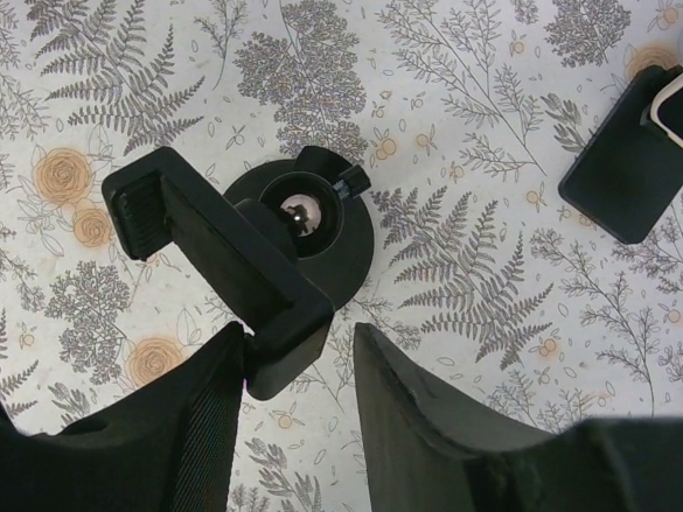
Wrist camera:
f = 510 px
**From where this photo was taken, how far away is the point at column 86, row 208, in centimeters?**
34.0

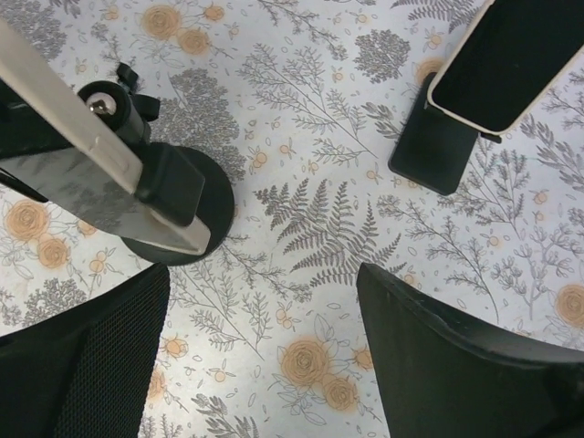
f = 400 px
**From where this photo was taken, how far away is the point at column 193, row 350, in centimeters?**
34.9

